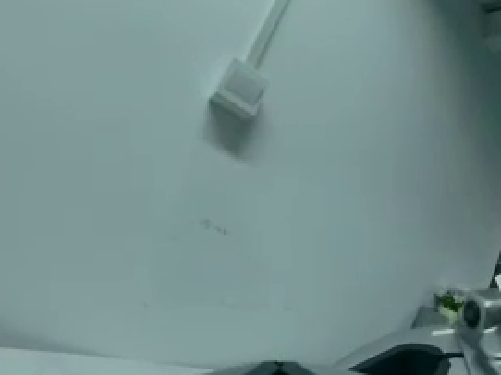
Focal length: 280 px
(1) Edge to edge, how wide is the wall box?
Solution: 0.08 metres
